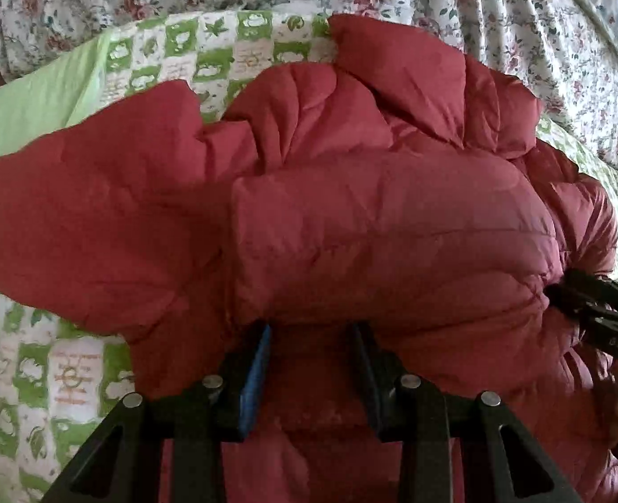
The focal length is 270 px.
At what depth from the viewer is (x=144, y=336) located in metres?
0.111

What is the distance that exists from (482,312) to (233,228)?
0.123 meters

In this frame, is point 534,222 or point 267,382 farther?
point 534,222

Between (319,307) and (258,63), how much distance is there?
25.5 centimetres

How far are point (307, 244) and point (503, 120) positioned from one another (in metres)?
0.257

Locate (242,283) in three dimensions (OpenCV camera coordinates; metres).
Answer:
(-0.028, 0.013, 0.111)

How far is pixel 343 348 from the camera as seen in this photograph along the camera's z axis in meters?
0.112

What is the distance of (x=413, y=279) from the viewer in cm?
11.7

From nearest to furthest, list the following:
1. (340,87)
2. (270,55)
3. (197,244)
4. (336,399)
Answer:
(336,399)
(197,244)
(340,87)
(270,55)

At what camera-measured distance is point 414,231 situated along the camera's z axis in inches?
4.84

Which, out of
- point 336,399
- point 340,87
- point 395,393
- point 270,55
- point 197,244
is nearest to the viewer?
point 395,393

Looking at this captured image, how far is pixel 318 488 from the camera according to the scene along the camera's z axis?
0.263ft

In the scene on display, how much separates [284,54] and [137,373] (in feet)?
0.983

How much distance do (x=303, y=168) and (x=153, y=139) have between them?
3.29 inches

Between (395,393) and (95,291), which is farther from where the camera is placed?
(95,291)

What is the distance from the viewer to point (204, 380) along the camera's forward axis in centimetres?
7.5

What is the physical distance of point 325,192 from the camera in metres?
0.122

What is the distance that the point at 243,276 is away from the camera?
4.39 inches

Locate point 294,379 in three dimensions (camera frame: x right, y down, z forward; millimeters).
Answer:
(-6, 52, 104)

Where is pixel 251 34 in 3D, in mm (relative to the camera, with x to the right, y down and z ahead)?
(-60, -228, 218)

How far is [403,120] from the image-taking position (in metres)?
0.201

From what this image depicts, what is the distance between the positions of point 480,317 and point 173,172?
0.165m
